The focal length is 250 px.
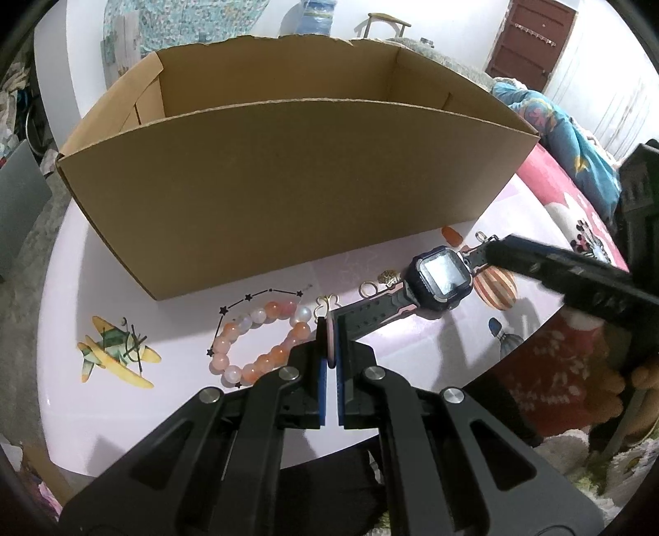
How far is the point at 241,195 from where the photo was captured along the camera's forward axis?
3.74 inches

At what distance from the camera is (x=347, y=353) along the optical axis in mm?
92

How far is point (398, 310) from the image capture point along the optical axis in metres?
0.152

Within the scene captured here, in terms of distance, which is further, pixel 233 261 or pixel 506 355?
pixel 506 355

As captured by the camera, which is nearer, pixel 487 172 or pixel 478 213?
pixel 487 172

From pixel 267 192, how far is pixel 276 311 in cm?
7.1

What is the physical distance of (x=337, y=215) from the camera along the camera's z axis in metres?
0.133

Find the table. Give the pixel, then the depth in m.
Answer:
(123, 289), 0.130 m

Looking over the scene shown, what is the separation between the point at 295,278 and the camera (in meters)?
0.160

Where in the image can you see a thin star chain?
(247,297)

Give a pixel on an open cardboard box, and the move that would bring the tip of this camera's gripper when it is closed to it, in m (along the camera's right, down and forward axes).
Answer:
[288,185], offset (-0.018, -0.066, -0.030)

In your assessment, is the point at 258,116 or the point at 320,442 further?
the point at 320,442

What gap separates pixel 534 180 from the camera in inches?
10.90

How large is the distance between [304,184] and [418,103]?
238 millimetres

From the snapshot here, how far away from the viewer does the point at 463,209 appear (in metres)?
0.191

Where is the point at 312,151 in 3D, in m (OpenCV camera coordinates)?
(-0.007, -0.042, 0.089)

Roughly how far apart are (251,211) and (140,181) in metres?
0.051

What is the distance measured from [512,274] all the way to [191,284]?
265 mm

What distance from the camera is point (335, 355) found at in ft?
0.314

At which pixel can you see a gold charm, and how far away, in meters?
(389, 276), 0.173 meters

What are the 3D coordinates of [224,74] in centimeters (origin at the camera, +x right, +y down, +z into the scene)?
(-11.4, -20.0, 19.5)
